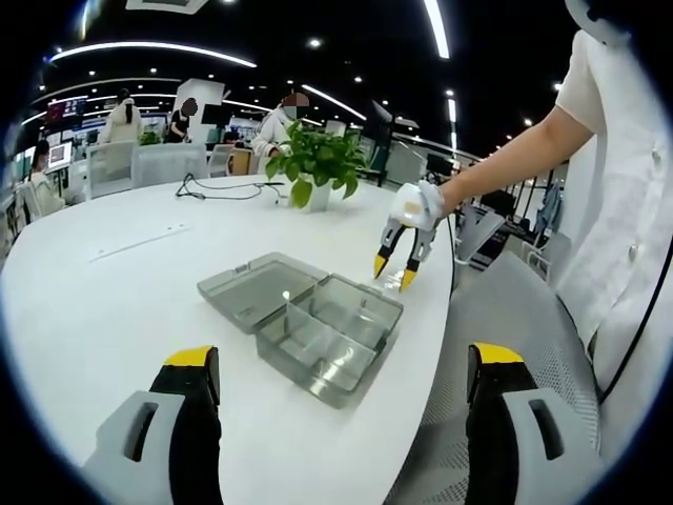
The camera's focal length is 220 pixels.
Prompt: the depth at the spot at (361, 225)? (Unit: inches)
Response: 28.5

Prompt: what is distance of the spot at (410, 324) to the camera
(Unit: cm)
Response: 32.1

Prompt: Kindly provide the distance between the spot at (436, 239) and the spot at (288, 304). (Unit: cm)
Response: 70.7

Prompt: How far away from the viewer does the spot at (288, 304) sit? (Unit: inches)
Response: 9.3

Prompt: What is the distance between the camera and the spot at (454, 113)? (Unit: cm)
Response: 364.9

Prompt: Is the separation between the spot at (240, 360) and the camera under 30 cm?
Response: Yep

